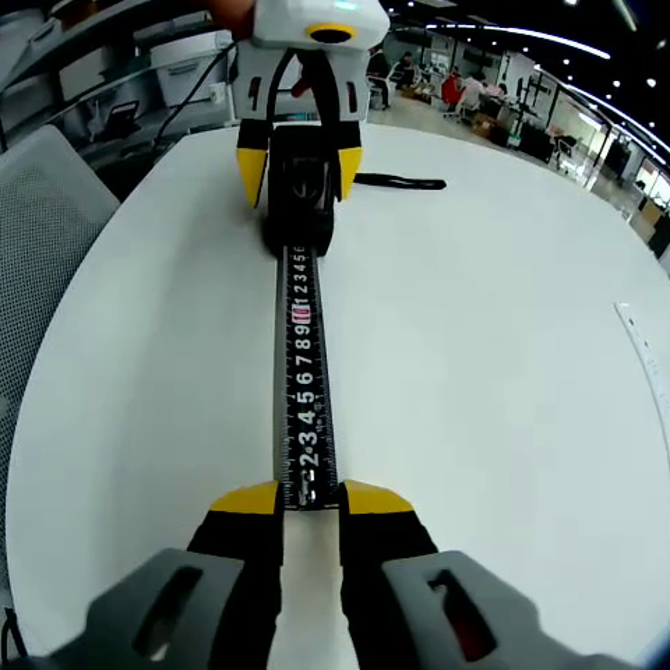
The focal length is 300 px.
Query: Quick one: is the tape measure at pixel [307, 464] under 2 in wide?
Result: Yes.
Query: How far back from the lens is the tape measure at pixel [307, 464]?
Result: About 117 mm.
